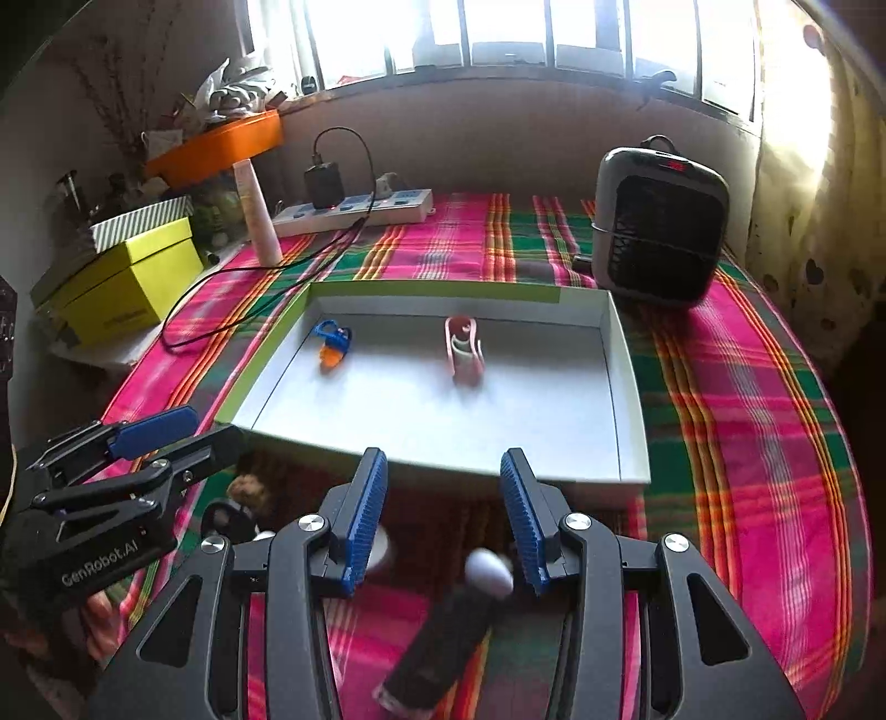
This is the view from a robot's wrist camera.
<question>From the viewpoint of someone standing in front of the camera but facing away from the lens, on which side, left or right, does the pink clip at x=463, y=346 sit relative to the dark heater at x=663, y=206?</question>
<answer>left</answer>
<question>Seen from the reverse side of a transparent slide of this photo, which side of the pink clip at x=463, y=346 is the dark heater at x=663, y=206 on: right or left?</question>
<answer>left</answer>
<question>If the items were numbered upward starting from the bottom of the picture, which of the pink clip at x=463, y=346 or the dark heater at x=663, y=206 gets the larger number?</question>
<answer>the dark heater</answer>
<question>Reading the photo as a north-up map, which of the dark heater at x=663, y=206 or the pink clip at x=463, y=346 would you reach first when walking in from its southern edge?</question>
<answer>the pink clip</answer>
